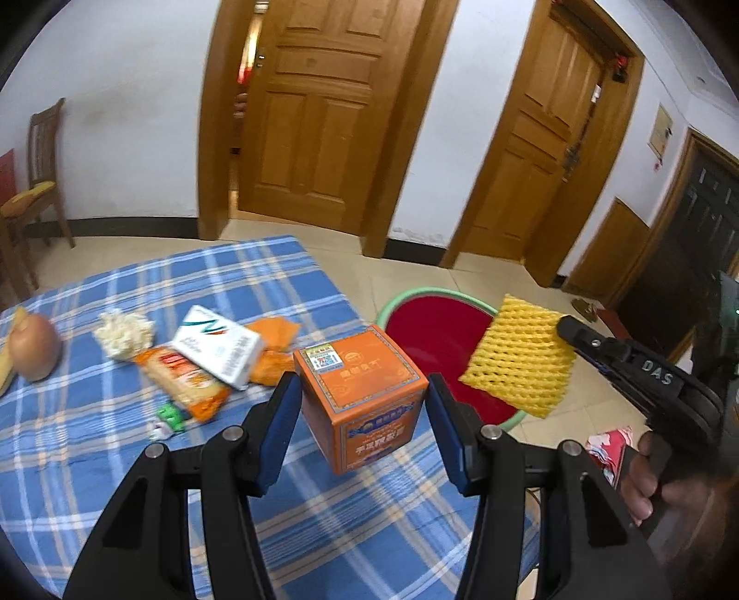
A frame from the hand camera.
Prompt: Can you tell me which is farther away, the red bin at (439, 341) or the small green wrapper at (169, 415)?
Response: The red bin

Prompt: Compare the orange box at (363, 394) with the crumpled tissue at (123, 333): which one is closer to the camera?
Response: The orange box

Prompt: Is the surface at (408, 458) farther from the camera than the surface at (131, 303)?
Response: Nope

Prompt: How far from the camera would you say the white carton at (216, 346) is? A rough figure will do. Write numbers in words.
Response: Twenty-two centimetres

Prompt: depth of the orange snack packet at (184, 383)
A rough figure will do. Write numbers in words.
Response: Nineteen centimetres

